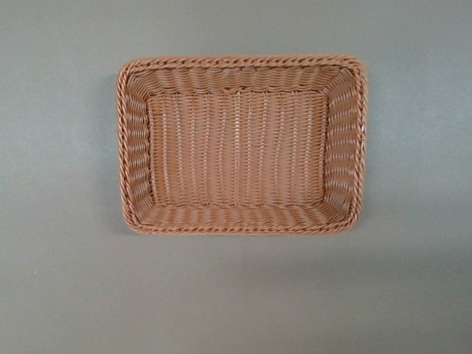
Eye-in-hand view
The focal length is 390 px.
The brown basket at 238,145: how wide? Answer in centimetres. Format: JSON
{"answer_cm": 24.3}
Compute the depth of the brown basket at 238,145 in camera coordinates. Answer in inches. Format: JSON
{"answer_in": 23.3}
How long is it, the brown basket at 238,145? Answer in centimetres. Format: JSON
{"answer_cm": 34.2}
